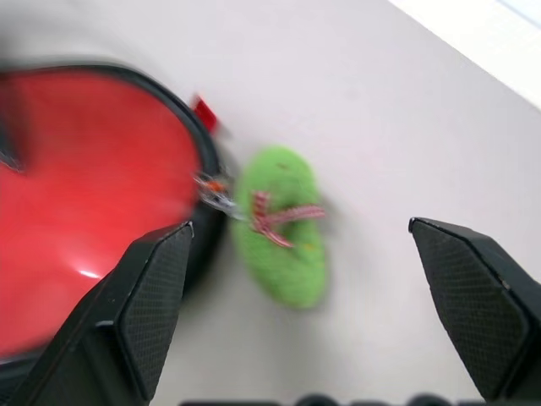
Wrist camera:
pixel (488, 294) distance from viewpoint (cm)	7
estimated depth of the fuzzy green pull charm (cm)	18
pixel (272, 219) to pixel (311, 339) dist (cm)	6
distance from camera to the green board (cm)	Not in frame.
